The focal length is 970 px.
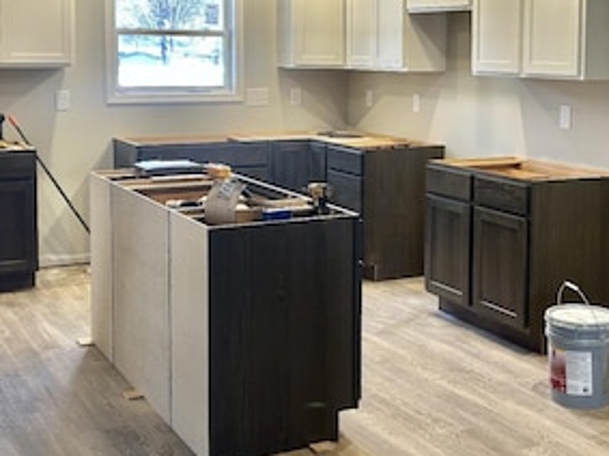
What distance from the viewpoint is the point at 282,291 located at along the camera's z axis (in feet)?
12.0

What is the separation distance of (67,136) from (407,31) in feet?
8.11

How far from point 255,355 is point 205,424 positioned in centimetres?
30

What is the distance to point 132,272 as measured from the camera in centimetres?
441

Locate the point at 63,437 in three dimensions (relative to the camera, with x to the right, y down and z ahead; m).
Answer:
(-0.93, 0.81, 3.99)

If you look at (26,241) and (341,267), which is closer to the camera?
(341,267)

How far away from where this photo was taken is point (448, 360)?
481 cm

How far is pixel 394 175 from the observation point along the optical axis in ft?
20.5

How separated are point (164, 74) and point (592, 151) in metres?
3.38

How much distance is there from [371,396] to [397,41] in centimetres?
286

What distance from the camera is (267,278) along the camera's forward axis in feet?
11.8

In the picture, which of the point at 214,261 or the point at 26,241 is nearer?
the point at 214,261

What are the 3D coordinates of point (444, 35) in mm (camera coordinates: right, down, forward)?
(941, -1296, 6363)

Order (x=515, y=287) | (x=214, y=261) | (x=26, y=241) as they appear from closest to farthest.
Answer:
(x=214, y=261), (x=515, y=287), (x=26, y=241)

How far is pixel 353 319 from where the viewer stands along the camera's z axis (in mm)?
3825

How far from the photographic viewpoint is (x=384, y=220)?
20.7 ft

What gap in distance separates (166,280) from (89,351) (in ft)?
4.32

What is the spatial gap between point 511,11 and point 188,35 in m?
2.82

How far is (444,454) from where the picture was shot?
147 inches

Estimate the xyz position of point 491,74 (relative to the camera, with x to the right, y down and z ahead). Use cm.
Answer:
(108, -89, 547)

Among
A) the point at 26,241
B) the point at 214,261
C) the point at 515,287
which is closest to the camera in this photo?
the point at 214,261

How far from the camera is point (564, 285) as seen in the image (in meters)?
4.81
